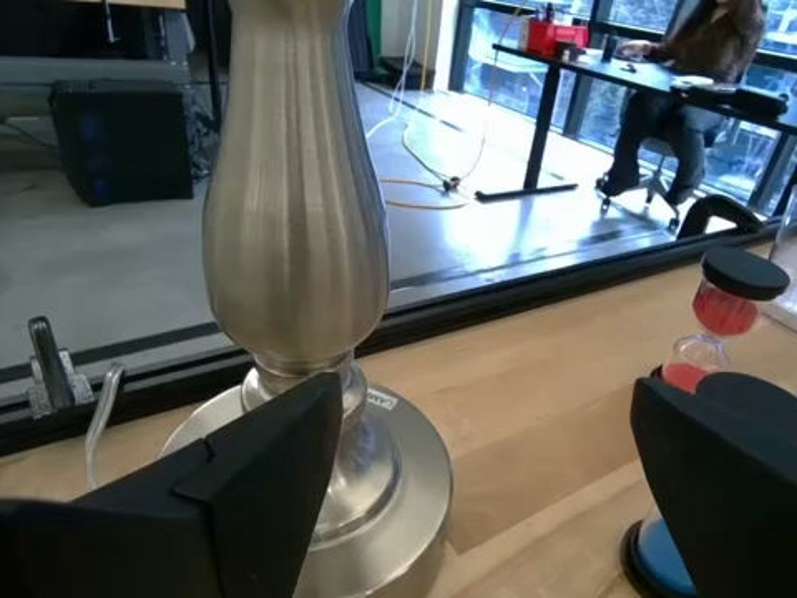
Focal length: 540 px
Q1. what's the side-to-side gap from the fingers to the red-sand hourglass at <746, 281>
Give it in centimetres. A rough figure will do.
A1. 16 to the right

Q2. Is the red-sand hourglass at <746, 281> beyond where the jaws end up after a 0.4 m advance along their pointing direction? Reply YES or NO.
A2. NO

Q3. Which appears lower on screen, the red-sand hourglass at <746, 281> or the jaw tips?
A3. the jaw tips

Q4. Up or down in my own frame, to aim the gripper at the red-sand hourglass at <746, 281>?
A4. down

